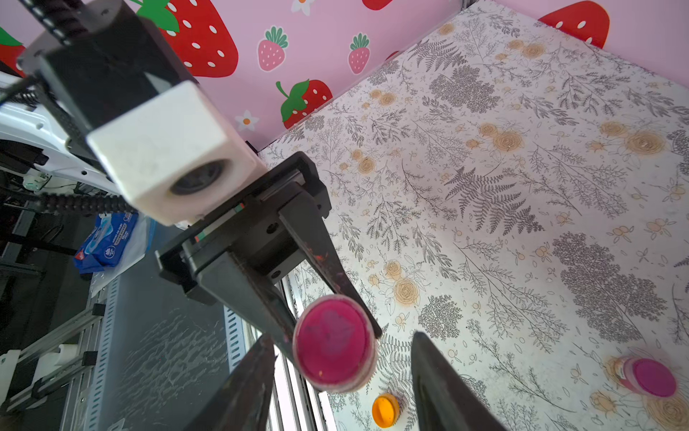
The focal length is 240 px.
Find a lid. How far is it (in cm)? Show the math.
Pixel: (385, 411)
Edge pixels: (372, 415), (399, 406)
Apparent size = √((399 − 372)² + (415 − 406)²) = 28 px
Real size ≈ 3.9 cm
Depth = focal length × real size / apparent size = 240 × 3.9 / 28 = 33.4 cm
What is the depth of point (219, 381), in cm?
44.7
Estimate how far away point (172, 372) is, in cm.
49.3
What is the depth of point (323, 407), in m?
0.38
